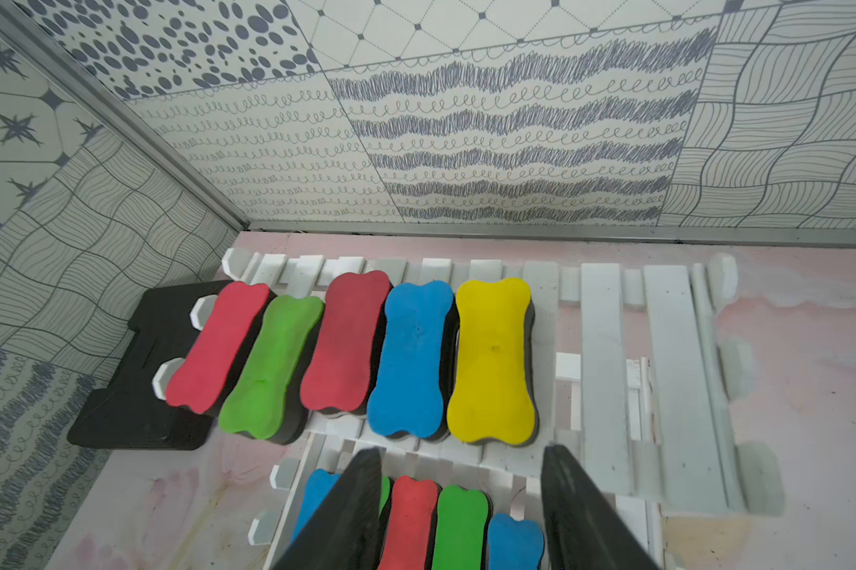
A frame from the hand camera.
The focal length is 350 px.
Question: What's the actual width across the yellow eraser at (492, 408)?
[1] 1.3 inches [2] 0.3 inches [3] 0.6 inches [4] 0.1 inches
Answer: 1

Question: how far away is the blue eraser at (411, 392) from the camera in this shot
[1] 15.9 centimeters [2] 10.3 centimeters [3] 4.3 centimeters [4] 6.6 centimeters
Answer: 1

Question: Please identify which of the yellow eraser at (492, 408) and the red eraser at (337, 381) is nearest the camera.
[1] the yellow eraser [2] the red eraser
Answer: 1

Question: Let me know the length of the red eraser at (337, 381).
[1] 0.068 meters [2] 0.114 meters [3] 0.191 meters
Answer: 1

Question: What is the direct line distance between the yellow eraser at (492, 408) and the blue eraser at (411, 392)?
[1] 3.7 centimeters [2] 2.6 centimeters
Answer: 1

